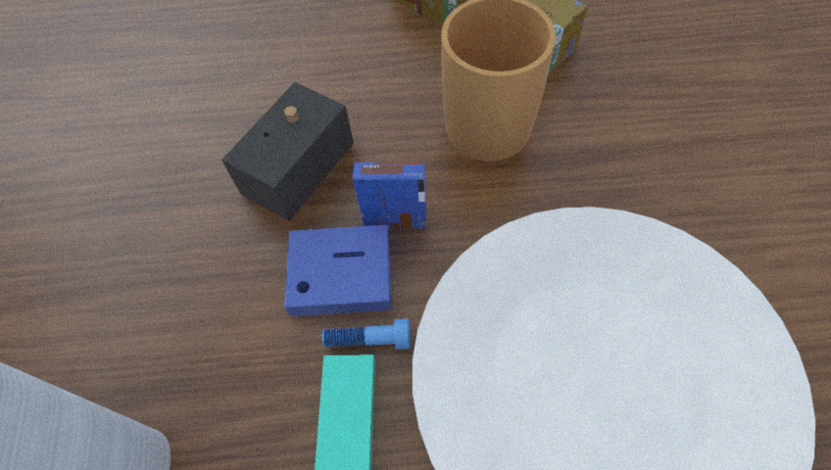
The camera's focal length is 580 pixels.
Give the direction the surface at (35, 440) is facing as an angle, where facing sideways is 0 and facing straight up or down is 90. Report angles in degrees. 0 deg
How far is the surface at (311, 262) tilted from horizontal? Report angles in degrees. 0 deg
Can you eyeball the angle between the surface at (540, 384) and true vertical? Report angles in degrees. 90 deg
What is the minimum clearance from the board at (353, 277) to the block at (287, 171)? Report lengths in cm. 1.8 centimetres
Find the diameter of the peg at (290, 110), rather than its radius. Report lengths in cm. 0.8 centimetres
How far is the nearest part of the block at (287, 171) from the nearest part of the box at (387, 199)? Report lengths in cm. 4.4 centimetres
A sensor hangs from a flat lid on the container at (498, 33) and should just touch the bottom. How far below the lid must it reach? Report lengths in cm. 8.6 centimetres
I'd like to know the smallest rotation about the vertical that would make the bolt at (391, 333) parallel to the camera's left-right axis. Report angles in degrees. 2 deg
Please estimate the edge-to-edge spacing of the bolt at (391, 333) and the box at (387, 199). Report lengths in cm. 7.2 centimetres
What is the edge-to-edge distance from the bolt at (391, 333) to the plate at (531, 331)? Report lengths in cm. 0.8 centimetres
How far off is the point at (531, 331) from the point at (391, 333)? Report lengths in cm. 8.9 centimetres
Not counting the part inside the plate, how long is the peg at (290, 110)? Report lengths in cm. 0.8 centimetres
